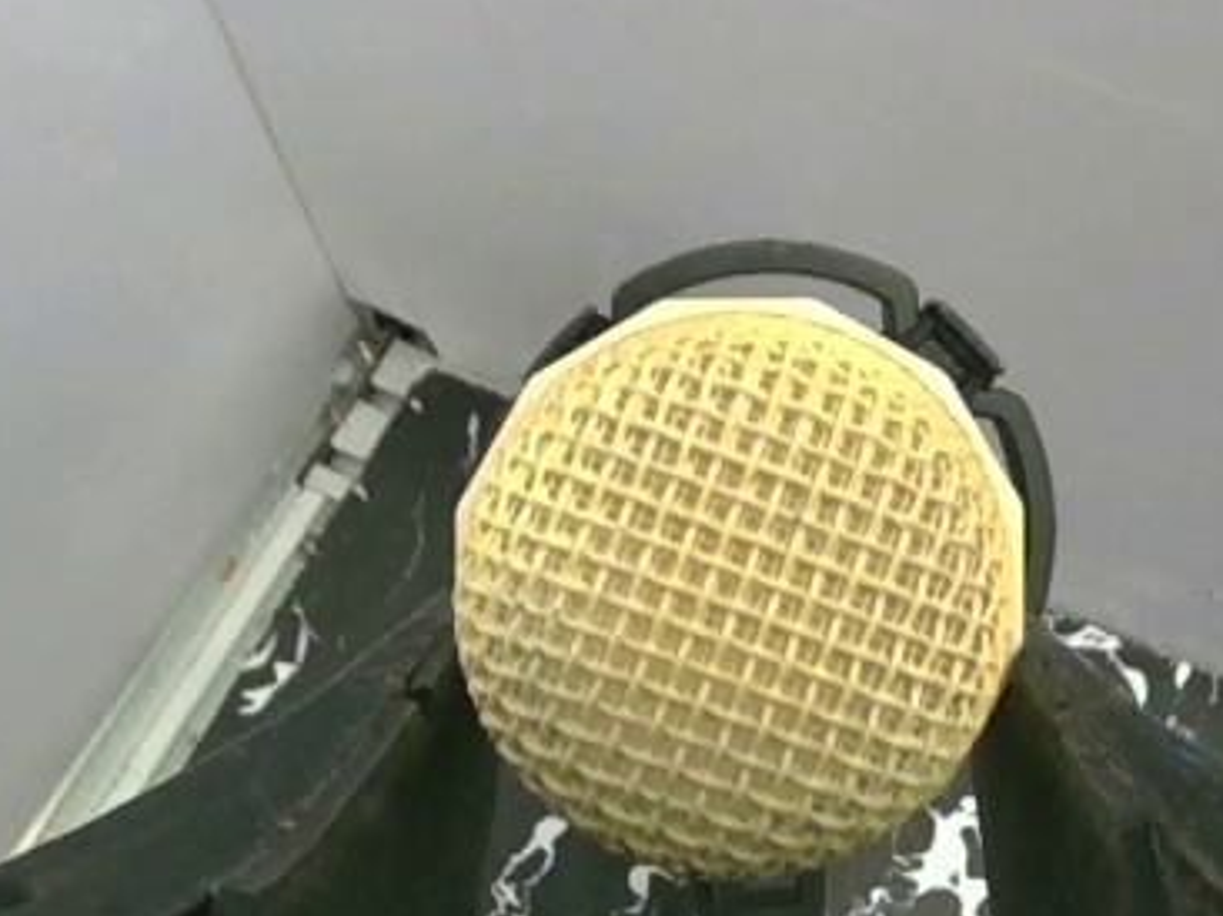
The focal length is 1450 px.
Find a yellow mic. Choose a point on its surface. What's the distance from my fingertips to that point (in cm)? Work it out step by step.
Where the fingertips would meet: pixel (736, 634), depth ≈ 14.9 cm
Yellow mic: pixel (740, 590), depth ≈ 11.3 cm
Forward = object depth − fingertip depth = 11.3 − 14.9 = -3.6 cm
Right of the fingertips ≈ 0.1 cm
Down from the fingertips ≈ -0.8 cm
Distance = √(forward² + right² + down²) = √((-3.6)² + 0.1² + (-0.8)²) = 3.7 cm
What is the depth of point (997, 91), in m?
0.322
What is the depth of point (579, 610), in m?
0.114
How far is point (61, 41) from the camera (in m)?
0.366
